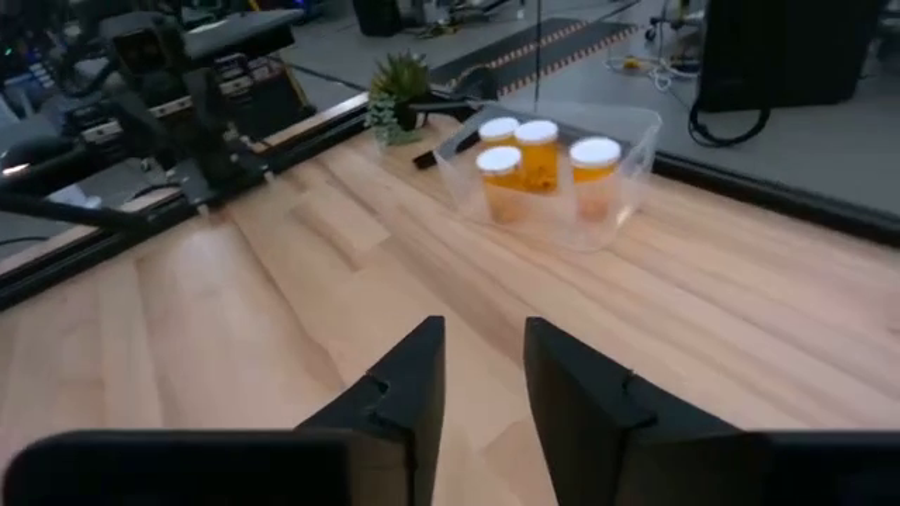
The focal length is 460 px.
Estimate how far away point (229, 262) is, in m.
0.571
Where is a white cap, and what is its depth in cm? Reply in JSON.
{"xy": [498, 160], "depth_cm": 46.6}
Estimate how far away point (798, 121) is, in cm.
225.8
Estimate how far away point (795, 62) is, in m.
2.174
